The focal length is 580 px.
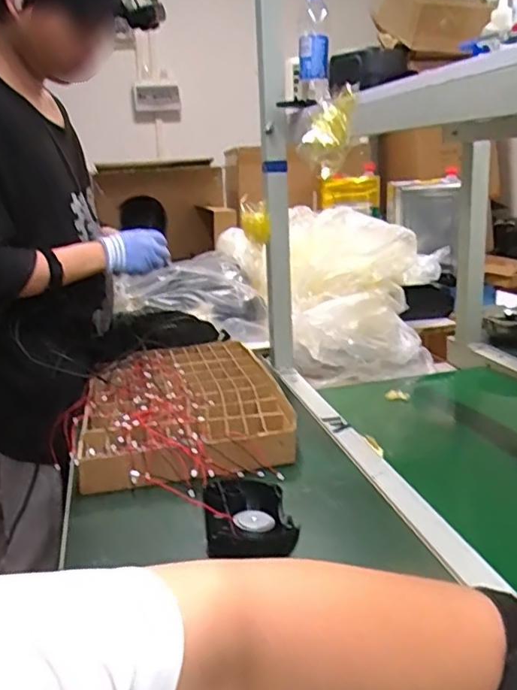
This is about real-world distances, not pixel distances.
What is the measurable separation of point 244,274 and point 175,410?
2.318 feet

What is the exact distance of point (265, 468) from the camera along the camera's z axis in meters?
0.826

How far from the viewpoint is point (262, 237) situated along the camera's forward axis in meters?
1.134

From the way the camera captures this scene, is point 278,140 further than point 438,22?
Yes

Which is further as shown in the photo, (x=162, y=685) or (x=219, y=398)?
(x=219, y=398)

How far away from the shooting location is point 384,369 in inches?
53.18

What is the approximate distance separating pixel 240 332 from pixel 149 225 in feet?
1.286

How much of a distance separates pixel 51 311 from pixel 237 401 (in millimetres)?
373

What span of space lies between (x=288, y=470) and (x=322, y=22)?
81.4 centimetres

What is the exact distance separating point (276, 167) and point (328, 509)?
63.7 cm

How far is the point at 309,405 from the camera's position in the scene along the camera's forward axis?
3.361ft

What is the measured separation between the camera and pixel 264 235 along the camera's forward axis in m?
1.130

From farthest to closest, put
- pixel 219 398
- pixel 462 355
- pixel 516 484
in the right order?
pixel 462 355, pixel 516 484, pixel 219 398

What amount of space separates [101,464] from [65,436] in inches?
7.53

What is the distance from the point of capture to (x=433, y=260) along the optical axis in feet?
5.446

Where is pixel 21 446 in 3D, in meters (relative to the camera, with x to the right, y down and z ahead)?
(-0.466, 0.198, 1.130)

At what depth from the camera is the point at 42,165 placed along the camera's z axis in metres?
0.889

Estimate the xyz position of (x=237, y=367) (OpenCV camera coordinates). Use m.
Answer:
(-0.041, 0.042, 1.092)

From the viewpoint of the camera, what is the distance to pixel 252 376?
3.371 feet

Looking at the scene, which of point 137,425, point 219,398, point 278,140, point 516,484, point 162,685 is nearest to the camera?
point 162,685

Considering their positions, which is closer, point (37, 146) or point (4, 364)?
point (37, 146)

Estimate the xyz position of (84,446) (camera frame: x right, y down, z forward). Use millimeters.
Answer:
(-251, 145, 831)

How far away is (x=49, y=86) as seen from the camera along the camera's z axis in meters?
1.046
